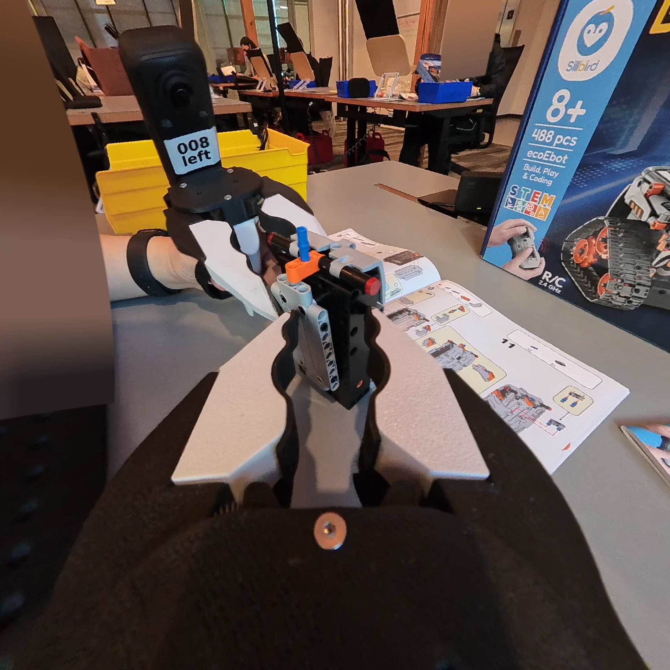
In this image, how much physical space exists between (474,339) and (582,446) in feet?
0.34

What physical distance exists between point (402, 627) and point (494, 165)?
4.37 metres

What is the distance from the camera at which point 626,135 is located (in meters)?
0.21

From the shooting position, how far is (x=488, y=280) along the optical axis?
0.33 m

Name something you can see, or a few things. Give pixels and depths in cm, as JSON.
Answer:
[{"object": "tall robot kit box", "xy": [598, 163], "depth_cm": 23.0}, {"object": "yellow bin", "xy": [127, 188], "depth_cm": 35.5}, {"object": "open instruction booklet", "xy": [489, 362], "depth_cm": 23.4}]

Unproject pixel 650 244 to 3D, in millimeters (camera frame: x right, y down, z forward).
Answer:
(248, -71, 221)

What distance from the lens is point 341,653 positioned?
0.124 feet

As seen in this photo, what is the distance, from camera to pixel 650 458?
0.569 ft

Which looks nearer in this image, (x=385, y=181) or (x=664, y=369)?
(x=664, y=369)

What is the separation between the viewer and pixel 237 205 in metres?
0.22

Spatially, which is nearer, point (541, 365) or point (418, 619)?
point (418, 619)

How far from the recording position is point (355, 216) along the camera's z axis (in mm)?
478

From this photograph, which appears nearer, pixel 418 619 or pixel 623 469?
pixel 418 619

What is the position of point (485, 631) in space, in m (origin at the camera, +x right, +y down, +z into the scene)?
(0.021, 0.042, 0.040)

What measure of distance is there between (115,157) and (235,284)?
514 millimetres

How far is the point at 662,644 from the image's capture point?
11.9 centimetres

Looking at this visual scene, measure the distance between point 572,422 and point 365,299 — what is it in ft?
0.57

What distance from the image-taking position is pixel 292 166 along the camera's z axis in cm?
43.2
